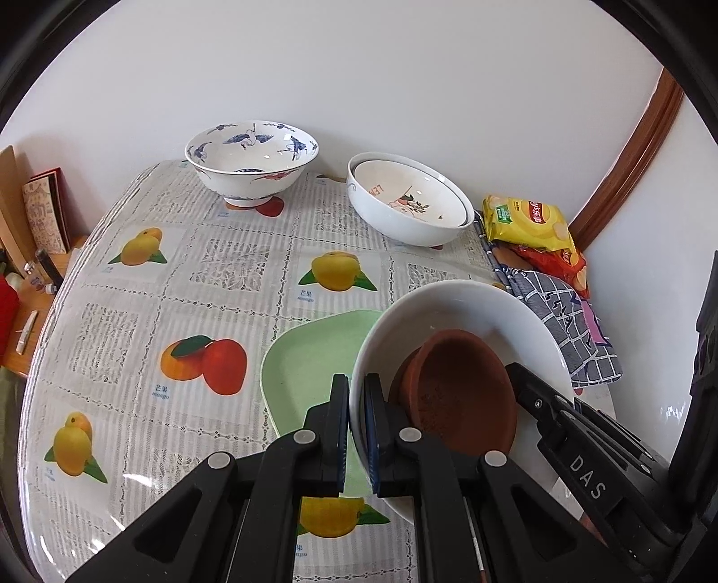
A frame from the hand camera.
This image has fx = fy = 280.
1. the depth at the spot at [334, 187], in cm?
About 42.0cm
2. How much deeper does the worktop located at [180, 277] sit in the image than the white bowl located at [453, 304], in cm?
About 11.1cm
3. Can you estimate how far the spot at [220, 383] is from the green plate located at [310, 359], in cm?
About 8.3cm
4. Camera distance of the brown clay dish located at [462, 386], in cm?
About 13.8cm
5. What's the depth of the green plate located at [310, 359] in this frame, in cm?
About 23.1cm
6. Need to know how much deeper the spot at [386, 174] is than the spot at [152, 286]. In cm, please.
About 17.7cm
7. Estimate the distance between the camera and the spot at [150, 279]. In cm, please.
About 24.0cm
